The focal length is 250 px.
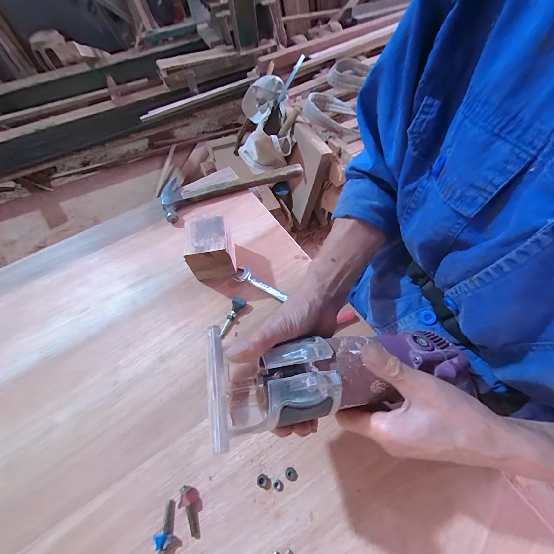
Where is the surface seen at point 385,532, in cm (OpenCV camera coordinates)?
(12.8, 30.1, 29.3)

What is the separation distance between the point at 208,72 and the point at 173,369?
95.02 inches

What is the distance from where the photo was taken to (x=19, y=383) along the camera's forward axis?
0.388 meters

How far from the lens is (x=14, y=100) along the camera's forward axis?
1.827m

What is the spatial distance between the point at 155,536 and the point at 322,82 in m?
2.080

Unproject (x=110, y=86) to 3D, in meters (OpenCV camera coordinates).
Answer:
(-1.282, -1.468, 1.912)

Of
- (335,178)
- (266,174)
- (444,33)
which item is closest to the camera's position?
(444,33)

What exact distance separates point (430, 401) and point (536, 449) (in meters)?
0.070

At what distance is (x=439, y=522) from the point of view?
0.968 feet

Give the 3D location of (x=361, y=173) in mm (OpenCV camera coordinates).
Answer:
(111, -135, 325)

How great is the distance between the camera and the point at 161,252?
19.79 inches

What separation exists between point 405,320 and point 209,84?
2.374 m

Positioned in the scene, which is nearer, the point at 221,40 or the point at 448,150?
the point at 448,150

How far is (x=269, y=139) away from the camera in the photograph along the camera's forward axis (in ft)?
4.424

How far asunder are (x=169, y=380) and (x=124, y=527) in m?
0.167

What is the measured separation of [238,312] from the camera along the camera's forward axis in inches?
16.94

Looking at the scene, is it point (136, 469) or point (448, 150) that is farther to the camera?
point (136, 469)

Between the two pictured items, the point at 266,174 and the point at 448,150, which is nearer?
the point at 448,150

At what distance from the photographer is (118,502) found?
314 millimetres

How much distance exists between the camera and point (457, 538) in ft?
0.942

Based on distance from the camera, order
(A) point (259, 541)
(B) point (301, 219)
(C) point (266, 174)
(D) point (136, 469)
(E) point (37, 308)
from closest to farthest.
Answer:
(A) point (259, 541) < (D) point (136, 469) < (E) point (37, 308) < (C) point (266, 174) < (B) point (301, 219)

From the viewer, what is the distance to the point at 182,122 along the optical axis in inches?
85.22

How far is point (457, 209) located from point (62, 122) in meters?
2.444
